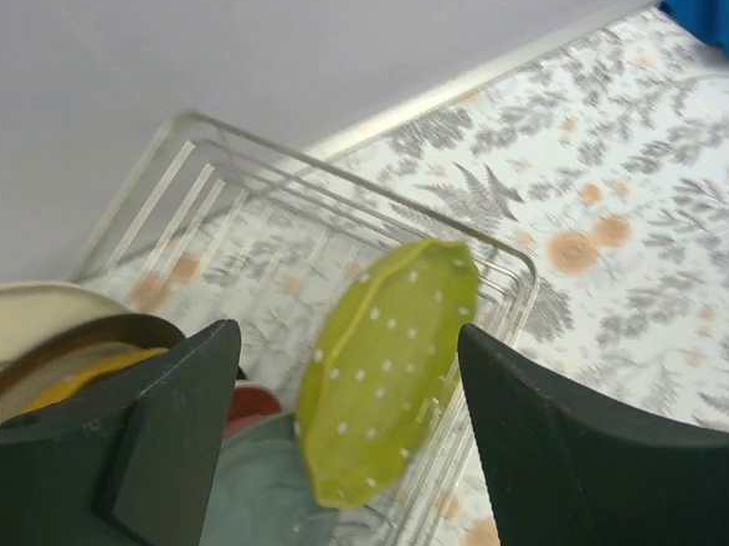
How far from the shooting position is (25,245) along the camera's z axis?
0.425m

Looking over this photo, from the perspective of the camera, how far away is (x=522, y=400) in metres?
0.094

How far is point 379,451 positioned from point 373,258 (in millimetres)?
167

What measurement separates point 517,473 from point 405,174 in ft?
1.273

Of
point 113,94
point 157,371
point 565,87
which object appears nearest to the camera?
point 157,371

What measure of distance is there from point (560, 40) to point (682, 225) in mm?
211

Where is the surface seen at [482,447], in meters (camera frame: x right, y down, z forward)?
(0.029, 0.043, 0.122)

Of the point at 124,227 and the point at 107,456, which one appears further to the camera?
the point at 124,227

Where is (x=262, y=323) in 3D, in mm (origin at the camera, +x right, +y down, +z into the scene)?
(-92, 46, 440)

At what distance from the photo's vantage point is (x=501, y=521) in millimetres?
107

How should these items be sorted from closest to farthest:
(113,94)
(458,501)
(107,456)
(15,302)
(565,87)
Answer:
(107,456) < (15,302) < (113,94) < (458,501) < (565,87)

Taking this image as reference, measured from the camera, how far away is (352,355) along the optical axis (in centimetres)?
27.9

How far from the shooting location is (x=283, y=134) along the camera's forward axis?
1.474 ft

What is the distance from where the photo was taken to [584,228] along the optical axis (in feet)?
1.428

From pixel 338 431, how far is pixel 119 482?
0.766 feet

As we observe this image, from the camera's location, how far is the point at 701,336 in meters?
0.406

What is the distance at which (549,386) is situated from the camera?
9.3 cm

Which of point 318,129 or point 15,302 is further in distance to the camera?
point 318,129

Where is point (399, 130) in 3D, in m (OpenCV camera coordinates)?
(0.033, -0.137, 0.473)

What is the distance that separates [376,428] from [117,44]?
30.7 centimetres

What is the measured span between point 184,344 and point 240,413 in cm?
18.7

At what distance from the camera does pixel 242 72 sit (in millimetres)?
361

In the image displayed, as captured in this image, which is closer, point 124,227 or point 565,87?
point 124,227
